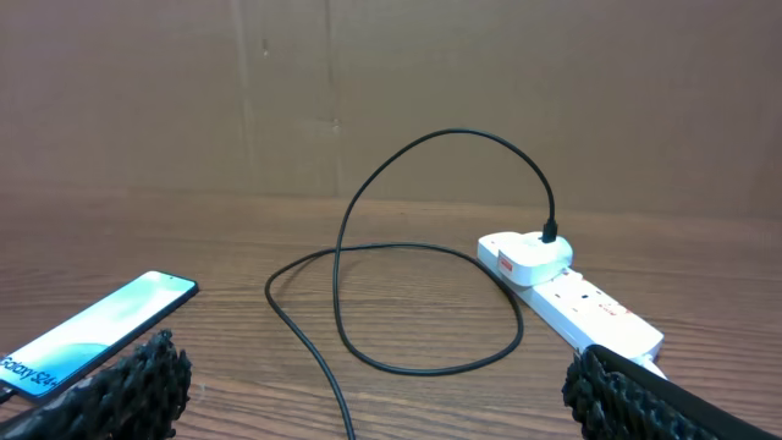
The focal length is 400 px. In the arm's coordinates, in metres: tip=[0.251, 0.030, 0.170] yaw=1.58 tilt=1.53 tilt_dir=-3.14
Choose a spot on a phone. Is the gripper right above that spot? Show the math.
Phone: at (44, 367)
Where the gripper would land: below the picture
Gap right in the picture ~ -0.282 m
Gap up in the picture ~ 0.162 m
Picture right, in the arm's axes = (cos(yaw), sin(yaw)) = (cos(1.58), sin(1.58)) = (-0.009, 1.000)
Picture up, in the arm's axes = (-sin(yaw), cos(yaw)) = (-1.000, -0.009)
Move = gap right * picture right + gap up * picture up = -0.282 * (-0.009, 1.000) + 0.162 * (-1.000, -0.009) = (-0.159, -0.283) m
Goal = tip + move = (0.251, 0.030) + (-0.159, -0.283) = (0.092, -0.253) m
Length of the move = sqrt((-0.159)**2 + (-0.283)**2) = 0.325 m
Lined up (within 0.02 m)? 0.325 >= 0.02, so no
